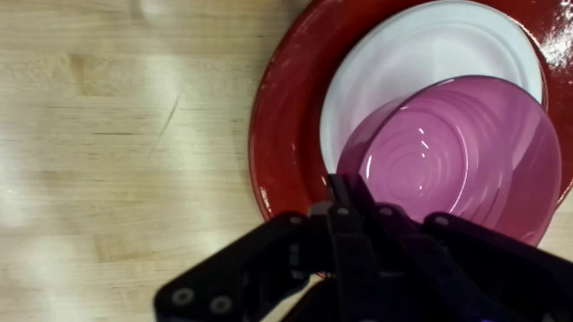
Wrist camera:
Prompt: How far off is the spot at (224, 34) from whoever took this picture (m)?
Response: 0.211m or so.

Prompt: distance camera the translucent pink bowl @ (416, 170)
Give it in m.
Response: 0.208m.

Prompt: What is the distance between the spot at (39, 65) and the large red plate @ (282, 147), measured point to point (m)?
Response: It's about 0.159m.

